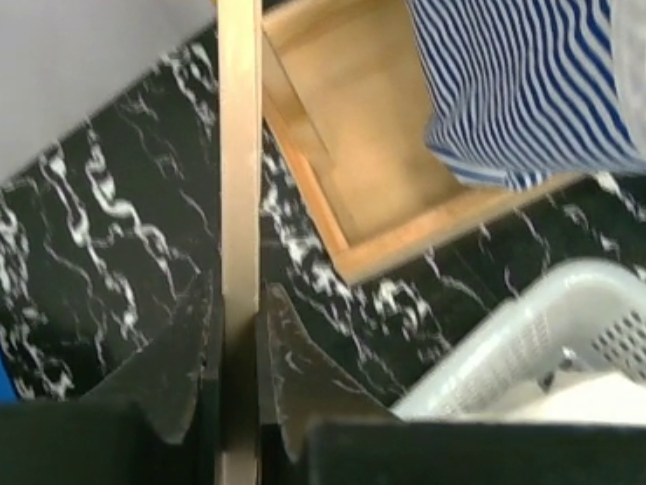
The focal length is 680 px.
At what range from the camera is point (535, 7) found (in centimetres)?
28.8

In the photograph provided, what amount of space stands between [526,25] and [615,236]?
0.950ft

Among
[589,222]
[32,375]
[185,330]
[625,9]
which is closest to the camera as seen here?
[185,330]

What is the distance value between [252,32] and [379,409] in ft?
0.23

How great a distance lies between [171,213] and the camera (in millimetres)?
610

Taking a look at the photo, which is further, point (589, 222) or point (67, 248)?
point (67, 248)

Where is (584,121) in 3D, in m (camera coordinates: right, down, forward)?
(0.101, -0.047, 0.272)

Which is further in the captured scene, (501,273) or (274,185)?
(274,185)

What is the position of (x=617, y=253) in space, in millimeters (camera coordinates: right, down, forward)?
(221, 8, 537)

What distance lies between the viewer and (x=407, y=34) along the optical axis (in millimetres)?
599

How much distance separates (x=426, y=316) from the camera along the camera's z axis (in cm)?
55.1

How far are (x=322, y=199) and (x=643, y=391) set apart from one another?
25.1cm

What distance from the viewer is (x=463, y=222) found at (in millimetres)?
529

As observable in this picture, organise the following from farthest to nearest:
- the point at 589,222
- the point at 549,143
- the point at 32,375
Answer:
the point at 32,375
the point at 589,222
the point at 549,143

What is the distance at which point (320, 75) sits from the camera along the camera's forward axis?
605 millimetres

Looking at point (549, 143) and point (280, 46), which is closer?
point (549, 143)

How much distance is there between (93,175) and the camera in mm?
634

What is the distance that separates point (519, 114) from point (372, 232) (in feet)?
0.85

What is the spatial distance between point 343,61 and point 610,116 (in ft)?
1.24

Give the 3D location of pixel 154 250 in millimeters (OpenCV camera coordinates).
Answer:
(-152, 7, 604)

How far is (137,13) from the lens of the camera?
0.58 metres

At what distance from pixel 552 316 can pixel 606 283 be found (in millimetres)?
47

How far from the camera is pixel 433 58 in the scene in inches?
16.98
